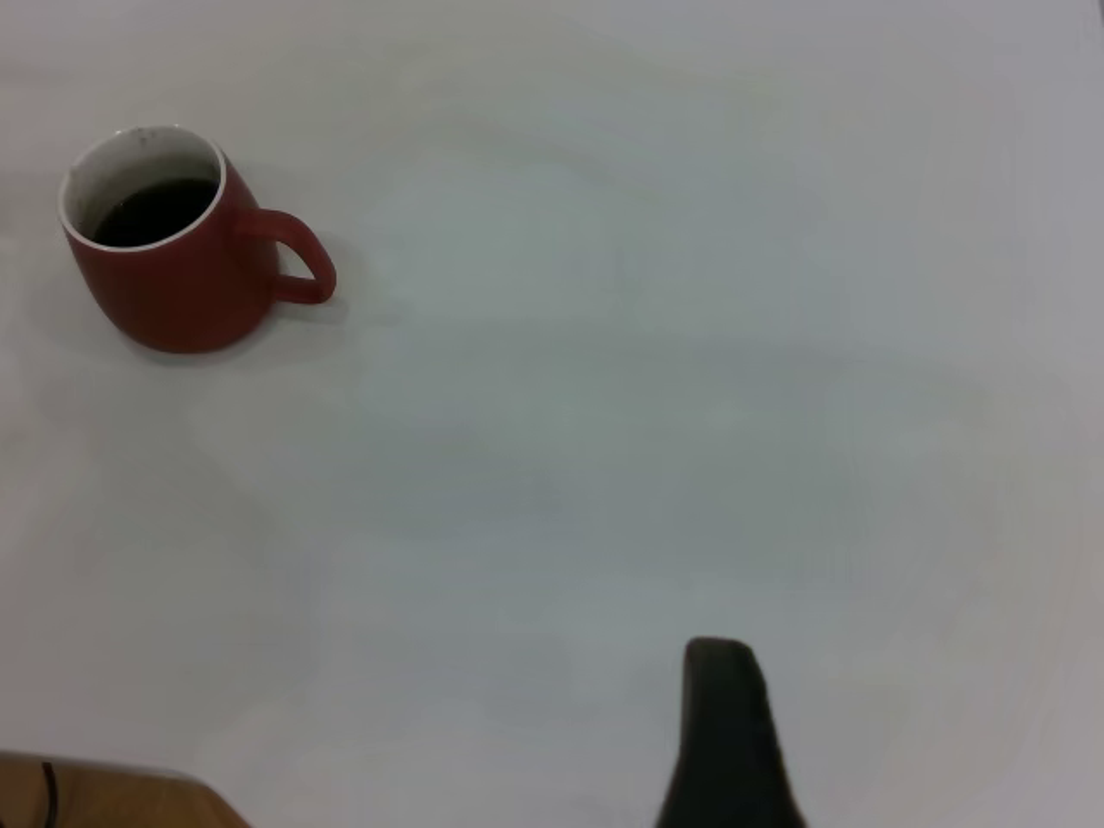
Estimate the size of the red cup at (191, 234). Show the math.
True size ≈ 11.3 cm
Opposite edges: (144, 129), (238, 338)
Size in pixels = √((238 − 144)² + (338 − 129)²) = 229 px
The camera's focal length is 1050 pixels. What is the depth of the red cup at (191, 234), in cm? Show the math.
Distance from the camera = focal length × true size ÷ size in pixels = 1050 × 11.3 ÷ 229 = 51.8 cm
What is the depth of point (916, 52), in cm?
67.4
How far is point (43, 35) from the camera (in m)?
0.686
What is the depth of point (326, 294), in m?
0.559
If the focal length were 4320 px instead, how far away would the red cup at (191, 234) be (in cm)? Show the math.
Distance from the camera = focal length × true size ÷ size in pixels = 4320 × 11.3 ÷ 229 = 213.2 cm
